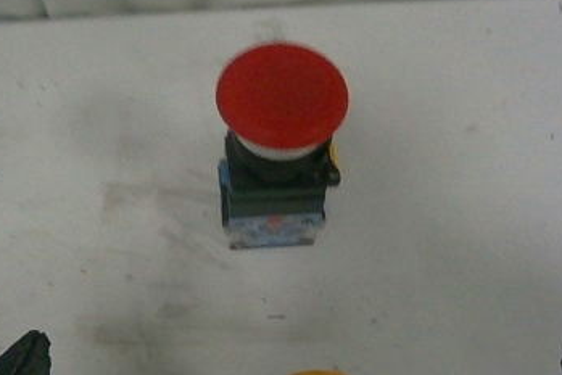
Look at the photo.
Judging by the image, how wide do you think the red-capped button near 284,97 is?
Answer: around 1.5 in
